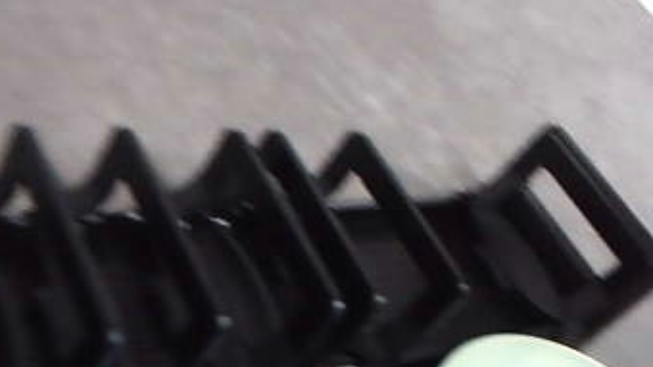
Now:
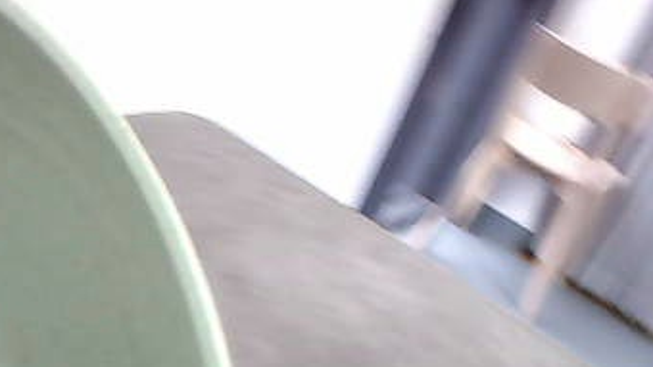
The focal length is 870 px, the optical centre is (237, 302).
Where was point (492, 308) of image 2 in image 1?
out of view
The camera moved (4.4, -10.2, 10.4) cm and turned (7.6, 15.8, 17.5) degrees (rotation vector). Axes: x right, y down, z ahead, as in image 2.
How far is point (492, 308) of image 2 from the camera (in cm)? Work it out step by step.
Same point in image 1: out of view, so can't triangulate
Estimated depth ≈ 90.0 cm
